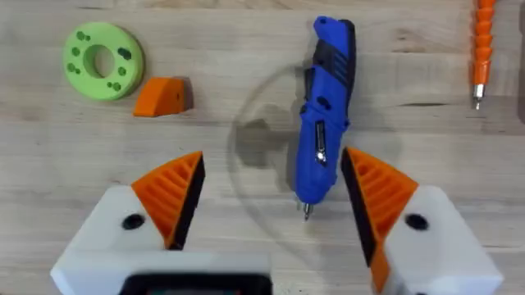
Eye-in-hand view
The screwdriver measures 5.3 cm across.
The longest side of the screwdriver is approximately 20.1 cm.
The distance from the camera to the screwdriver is 31.8 cm.
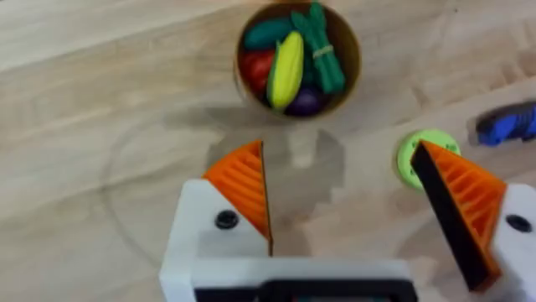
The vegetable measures 3.8 cm across.
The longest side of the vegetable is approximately 9.6 cm.
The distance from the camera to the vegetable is 35.5 cm.
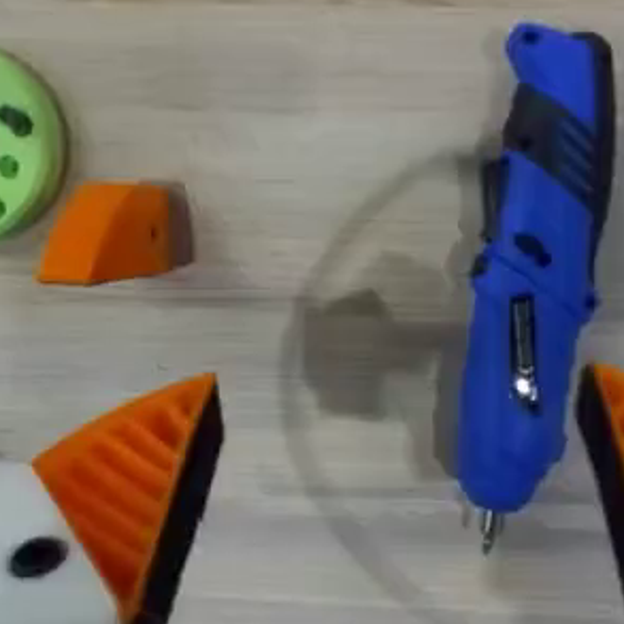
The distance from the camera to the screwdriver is 31.9 cm.
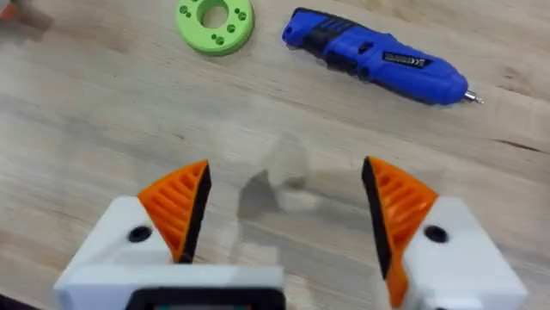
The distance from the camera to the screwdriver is 32.8 cm.
